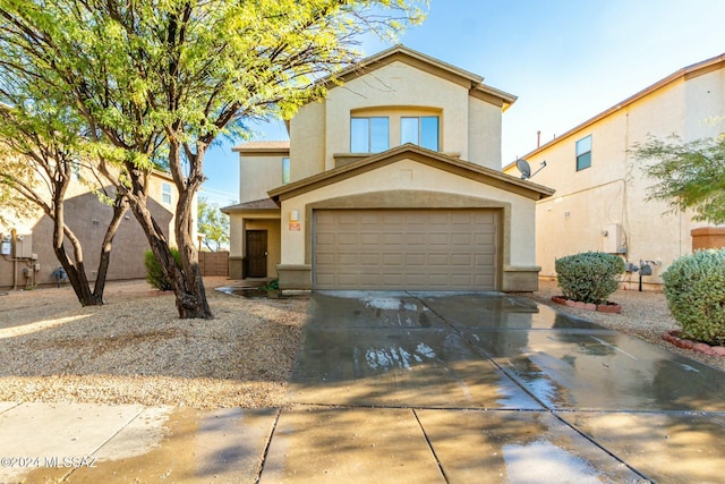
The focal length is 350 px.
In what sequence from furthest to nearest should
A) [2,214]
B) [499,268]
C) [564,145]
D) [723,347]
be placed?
1. [564,145]
2. [2,214]
3. [499,268]
4. [723,347]

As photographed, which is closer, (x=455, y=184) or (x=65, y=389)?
(x=65, y=389)

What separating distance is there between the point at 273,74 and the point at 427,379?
548cm

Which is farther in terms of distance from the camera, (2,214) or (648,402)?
(2,214)

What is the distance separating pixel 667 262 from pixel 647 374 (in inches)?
386

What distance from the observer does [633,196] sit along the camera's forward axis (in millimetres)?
12812

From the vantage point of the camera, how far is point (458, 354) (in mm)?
4988

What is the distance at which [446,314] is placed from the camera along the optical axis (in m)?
7.25

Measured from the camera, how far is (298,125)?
12.8 m

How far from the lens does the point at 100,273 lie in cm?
881

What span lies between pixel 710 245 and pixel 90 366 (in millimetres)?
14849

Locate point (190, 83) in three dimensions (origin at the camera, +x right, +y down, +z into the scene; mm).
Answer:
(-2875, -2657, 5816)

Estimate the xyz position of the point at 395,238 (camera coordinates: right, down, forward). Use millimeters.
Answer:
(978, -99, 10156)

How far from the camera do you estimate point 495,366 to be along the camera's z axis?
14.9ft

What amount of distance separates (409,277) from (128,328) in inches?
267

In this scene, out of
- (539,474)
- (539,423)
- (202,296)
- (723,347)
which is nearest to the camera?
(539,474)

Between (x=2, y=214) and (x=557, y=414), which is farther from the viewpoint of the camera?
(x=2, y=214)

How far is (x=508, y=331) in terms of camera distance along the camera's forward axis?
6156mm

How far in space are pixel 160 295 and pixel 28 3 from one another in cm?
790

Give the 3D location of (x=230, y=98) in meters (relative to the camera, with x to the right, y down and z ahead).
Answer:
(-2.21, -2.41, 5.81)

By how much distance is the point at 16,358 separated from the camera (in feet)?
15.4

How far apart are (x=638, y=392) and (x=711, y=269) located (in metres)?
2.82

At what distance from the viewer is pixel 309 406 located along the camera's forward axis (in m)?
3.48
